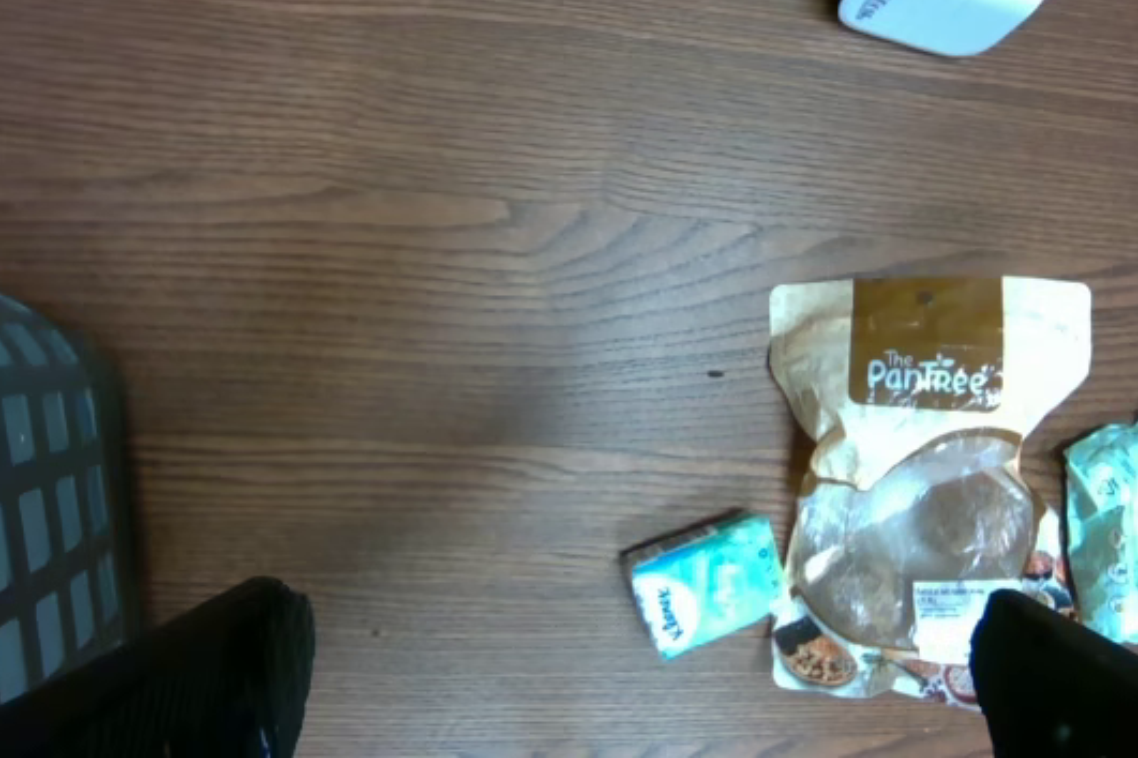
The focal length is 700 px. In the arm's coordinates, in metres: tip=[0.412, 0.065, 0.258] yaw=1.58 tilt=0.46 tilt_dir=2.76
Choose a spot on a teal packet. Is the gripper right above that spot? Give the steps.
Teal packet: pixel (1134, 562)
Going straight down, the gripper lands at: (538, 422)
Gap right in the picture ≈ 0.333 m
Gap up in the picture ≈ -0.078 m
Picture right, in the arm's axes = (cos(yaw), sin(yaw)) = (cos(1.58), sin(1.58)) = (-0.009, 1.000)
Picture up, in the arm's axes = (-sin(yaw), cos(yaw)) = (-1.000, -0.009)
Move = gap right × picture right + gap up × picture up = 0.333 × (-0.009, 1.000) + (-0.078) × (-1.000, -0.009) = (0.075, 0.334) m
New position = tip + move = (0.412, 0.065) + (0.075, 0.334) = (0.487, 0.399) m
Length of the move = √(0.075² + 0.334²) = 0.342 m
Lined up (within 0.02 m)? 0.342 ≥ 0.02, so no
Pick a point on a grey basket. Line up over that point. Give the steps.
Grey basket: pixel (39, 521)
Going straight down, the gripper lands at: (538, 422)
Gap right in the picture ≈ -0.174 m
Gap up in the picture ≈ -0.024 m
Picture right, in the arm's axes = (cos(yaw), sin(yaw)) = (cos(1.58), sin(1.58)) = (-0.009, 1.000)
Picture up, in the arm's axes = (-sin(yaw), cos(yaw)) = (-1.000, -0.009)
Move = gap right × picture right + gap up × picture up = -0.174 × (-0.009, 1.000) + (-0.024) × (-1.000, -0.009) = (0.026, -0.174) m
New position = tip + move = (0.412, 0.065) + (0.026, -0.174) = (0.438, -0.109) m
Length of the move = √(0.026² + (-0.174)²) = 0.176 m
Already lined up (within 0.02 m)? 0.176 ≥ 0.02, so no
